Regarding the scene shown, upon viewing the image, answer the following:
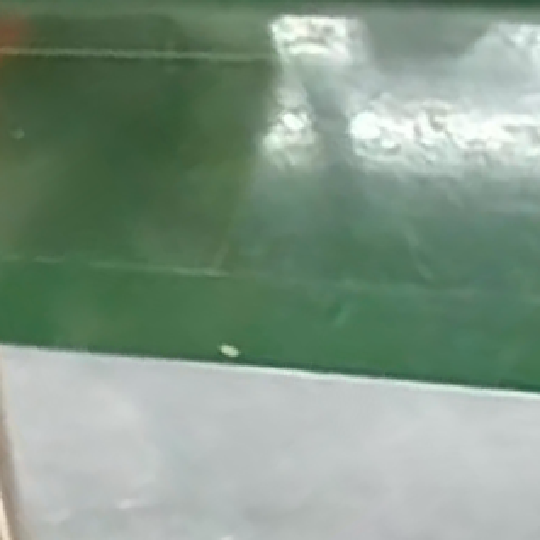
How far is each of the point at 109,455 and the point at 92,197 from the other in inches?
39.55

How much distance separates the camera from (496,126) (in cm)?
104.6

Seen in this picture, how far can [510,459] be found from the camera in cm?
62.7

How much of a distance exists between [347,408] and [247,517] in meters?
0.091

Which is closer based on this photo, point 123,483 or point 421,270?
point 123,483

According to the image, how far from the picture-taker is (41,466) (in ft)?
2.084

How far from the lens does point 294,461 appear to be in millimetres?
632

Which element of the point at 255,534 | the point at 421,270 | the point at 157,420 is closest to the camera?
the point at 255,534

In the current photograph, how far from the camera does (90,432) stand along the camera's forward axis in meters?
0.658

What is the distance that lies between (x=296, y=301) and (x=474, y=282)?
0.361 feet

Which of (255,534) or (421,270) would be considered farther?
(421,270)

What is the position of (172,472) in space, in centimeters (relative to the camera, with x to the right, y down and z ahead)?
(-4.6, 9.5, 63.0)

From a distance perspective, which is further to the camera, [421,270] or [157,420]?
[421,270]

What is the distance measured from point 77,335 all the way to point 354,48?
444mm

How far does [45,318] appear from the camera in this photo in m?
0.889

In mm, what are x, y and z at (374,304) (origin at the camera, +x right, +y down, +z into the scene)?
(63, 22, 836)

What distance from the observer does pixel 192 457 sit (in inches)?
25.16

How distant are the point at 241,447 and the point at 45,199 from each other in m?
1.068

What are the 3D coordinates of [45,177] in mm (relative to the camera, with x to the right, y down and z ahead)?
(-275, -113, 1648)

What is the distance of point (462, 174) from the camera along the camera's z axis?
0.978m

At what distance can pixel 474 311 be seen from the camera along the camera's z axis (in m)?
0.821

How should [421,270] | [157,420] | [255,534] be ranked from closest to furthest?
[255,534] < [157,420] < [421,270]

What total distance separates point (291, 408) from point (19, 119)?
954 mm
